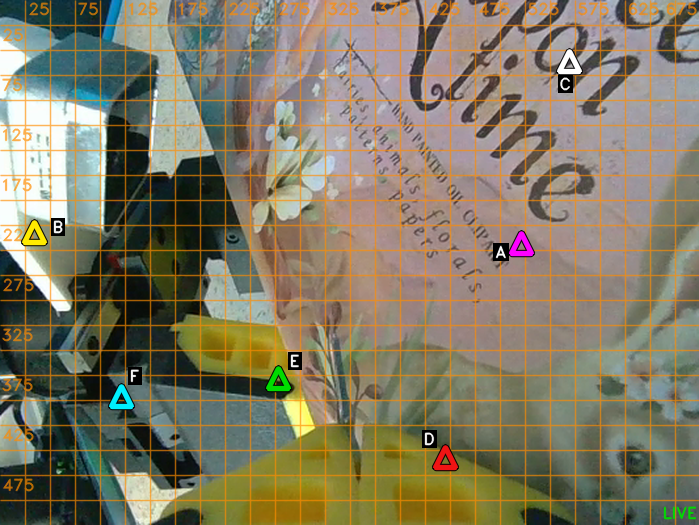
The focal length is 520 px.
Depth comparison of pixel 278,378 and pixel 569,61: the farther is pixel 278,378.
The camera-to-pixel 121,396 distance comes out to 15.1 cm.
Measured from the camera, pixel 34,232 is 14.3 cm away.
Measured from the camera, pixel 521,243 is 8.5 cm away.
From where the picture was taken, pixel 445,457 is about 7.7 cm away.
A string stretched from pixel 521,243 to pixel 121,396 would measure 12.4 cm.
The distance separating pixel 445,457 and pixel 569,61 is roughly 6.7 cm.
